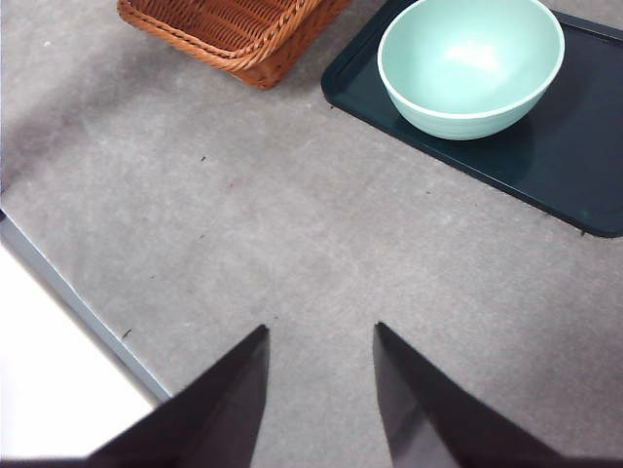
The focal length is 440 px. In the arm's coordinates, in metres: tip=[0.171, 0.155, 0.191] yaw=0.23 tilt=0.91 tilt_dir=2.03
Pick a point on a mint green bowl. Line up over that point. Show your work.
Mint green bowl: at (471, 64)
Going straight down, the gripper lands at: (395, 414)
Error right in the picture ≈ 0.082 m
Error up in the picture ≈ 0.258 m
Picture right, in the arm's axes = (cos(yaw), sin(yaw)) = (cos(0.23), sin(0.23)) = (0.974, 0.228)
Picture up, in the arm's axes = (-sin(yaw), cos(yaw)) = (-0.228, 0.974)
Move = error right · picture right + error up · picture up = 0.082 · (0.974, 0.228) + 0.258 · (-0.228, 0.974) = (0.021, 0.270) m
Goal = tip + move = (0.171, 0.155) + (0.021, 0.270) = (0.192, 0.425) m
Length of the move = √(0.021² + 0.270²) = 0.271 m
Lined up before the move (within 0.02 m)? 0.271 ≥ 0.02, so no
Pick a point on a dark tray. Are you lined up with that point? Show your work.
Dark tray: at (573, 165)
Going straight down, the gripper lands at: (395, 414)
Error right in the picture ≈ 0.135 m
Error up in the picture ≈ 0.157 m
Picture right, in the arm's axes = (cos(yaw), sin(yaw)) = (cos(0.23), sin(0.23)) = (0.974, 0.228)
Picture up, in the arm's axes = (-sin(yaw), cos(yaw)) = (-0.228, 0.974)
Move = error right · picture right + error up · picture up = 0.135 · (0.974, 0.228) + 0.157 · (-0.228, 0.974) = (0.096, 0.184) m
Goal = tip + move = (0.171, 0.155) + (0.096, 0.184) = (0.267, 0.339) m
Length of the move = √(0.096² + 0.184²) = 0.208 m
Lined up (within 0.02 m)? 0.208 ≥ 0.02, so no
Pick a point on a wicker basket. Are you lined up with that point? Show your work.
Wicker basket: at (233, 28)
Going straight down, the gripper lands at: (395, 414)
Error right in the picture ≈ -0.133 m
Error up in the picture ≈ 0.359 m
Picture right, in the arm's axes = (cos(yaw), sin(yaw)) = (cos(0.23), sin(0.23)) = (0.974, 0.228)
Picture up, in the arm's axes = (-sin(yaw), cos(yaw)) = (-0.228, 0.974)
Move = error right · picture right + error up · picture up = -0.133 · (0.974, 0.228) + 0.359 · (-0.228, 0.974) = (-0.211, 0.319) m
Goal = tip + move = (0.171, 0.155) + (-0.211, 0.319) = (-0.040, 0.474) m
Length of the move = √((-0.211)² + 0.319²) = 0.382 m
Lined up (within 0.02 m)? 0.382 ≥ 0.02, so no
